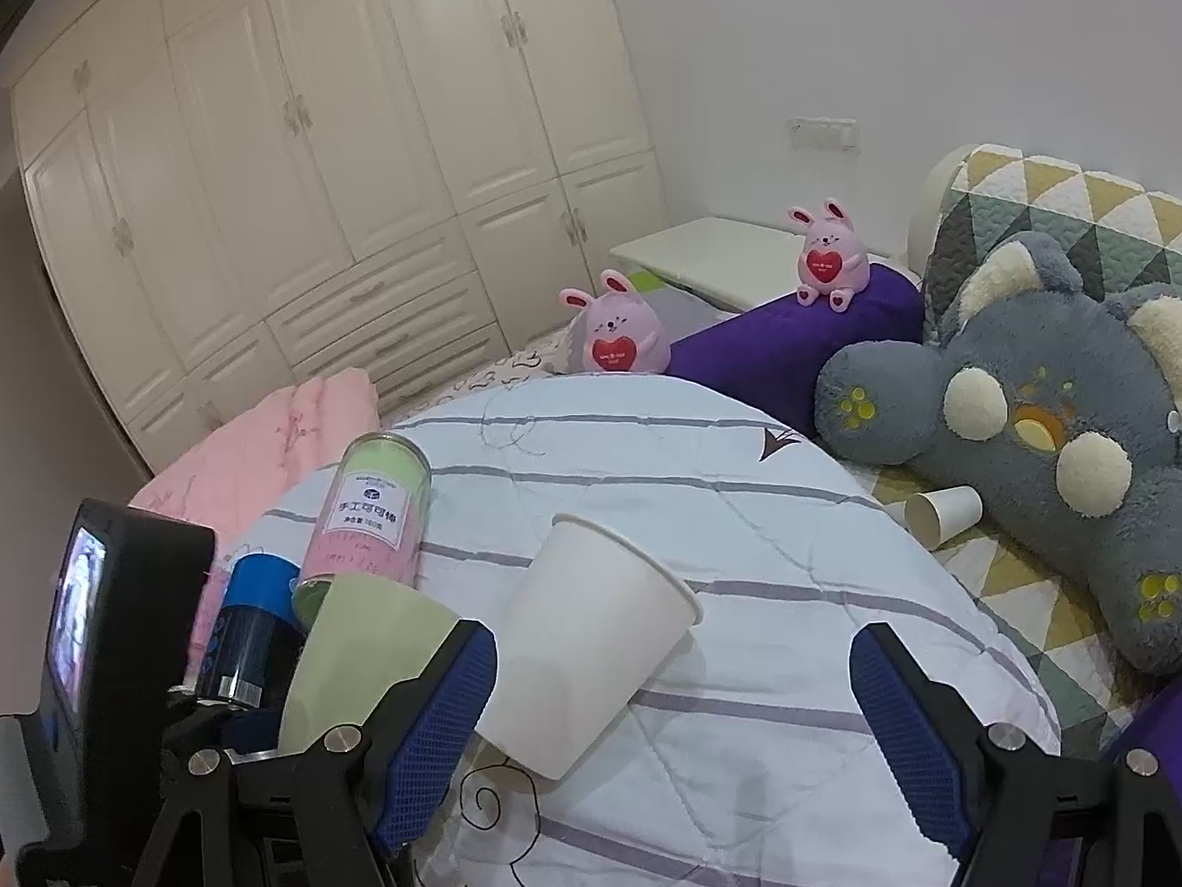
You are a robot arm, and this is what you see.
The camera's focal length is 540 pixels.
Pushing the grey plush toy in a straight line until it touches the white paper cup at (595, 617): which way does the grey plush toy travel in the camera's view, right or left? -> Left.
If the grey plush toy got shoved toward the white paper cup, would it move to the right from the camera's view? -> No.
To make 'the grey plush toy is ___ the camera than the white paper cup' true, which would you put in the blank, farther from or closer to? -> Farther from.
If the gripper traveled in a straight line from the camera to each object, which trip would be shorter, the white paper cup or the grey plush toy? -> The white paper cup.
